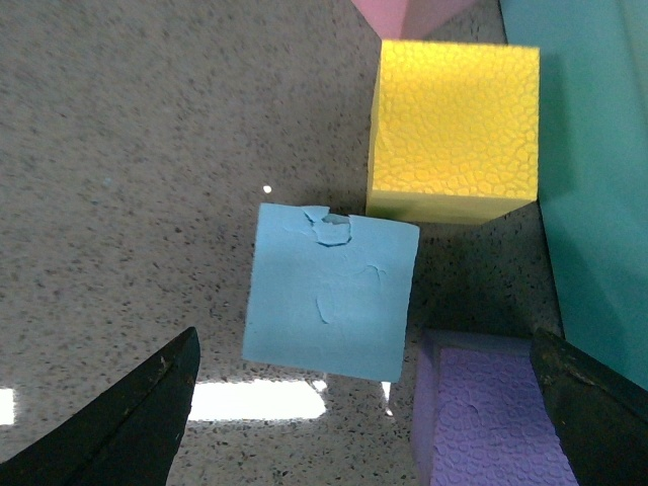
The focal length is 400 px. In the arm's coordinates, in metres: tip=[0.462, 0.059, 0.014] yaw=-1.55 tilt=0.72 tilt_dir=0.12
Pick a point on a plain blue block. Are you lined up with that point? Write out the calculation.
Plain blue block: at (331, 275)
Spot straight below the gripper: (355, 335)
Gap right in the image ≈ -0.008 m
Gap up in the image ≈ 0.020 m
Image right, in the arm's axes = (cos(yaw), sin(yaw)) = (cos(-1.55), sin(-1.55)) = (0.021, -1.000)
Image up, in the arm's axes = (-sin(yaw), cos(yaw)) = (1.000, 0.021)
Move = gap right * image right + gap up * image up = -0.008 * (0.021, -1.000) + 0.020 * (1.000, 0.021) = (0.020, 0.008) m
New position = tip + move = (0.462, 0.059) + (0.020, 0.008) = (0.482, 0.067) m
Distance to move = sqrt(0.020^2 + 0.008^2) = 0.022 m
Lined up (within 0.02 m)? 0.022 >= 0.02, so no
